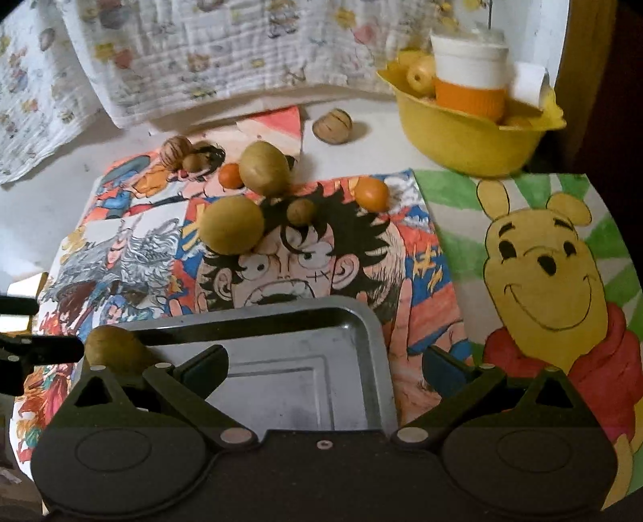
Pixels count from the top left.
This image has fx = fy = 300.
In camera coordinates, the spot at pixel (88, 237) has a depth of 0.338 meters.
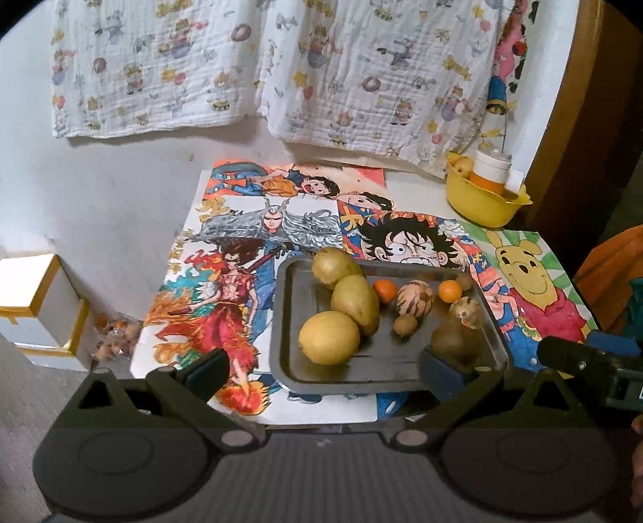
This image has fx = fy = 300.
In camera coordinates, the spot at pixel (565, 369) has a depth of 0.123 meters.
